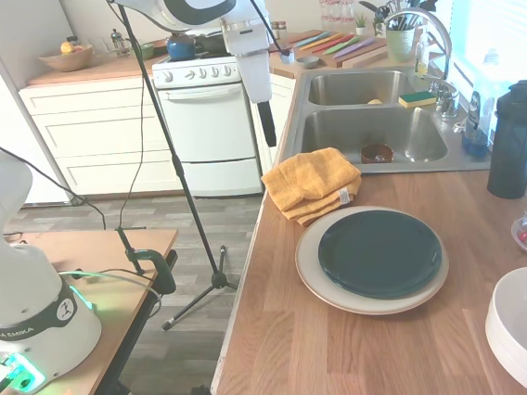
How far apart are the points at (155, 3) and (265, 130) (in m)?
0.271
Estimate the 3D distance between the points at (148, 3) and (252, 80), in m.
0.223
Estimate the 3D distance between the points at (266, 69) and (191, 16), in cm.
13.4
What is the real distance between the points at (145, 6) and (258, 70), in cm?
22.9
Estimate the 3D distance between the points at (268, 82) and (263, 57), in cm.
4.1
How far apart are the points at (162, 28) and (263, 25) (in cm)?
19.0
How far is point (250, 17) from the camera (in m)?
0.589
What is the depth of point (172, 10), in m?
0.532
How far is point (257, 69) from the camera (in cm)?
57.3
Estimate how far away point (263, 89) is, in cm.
58.3
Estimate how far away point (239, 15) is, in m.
0.587
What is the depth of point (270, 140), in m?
0.676
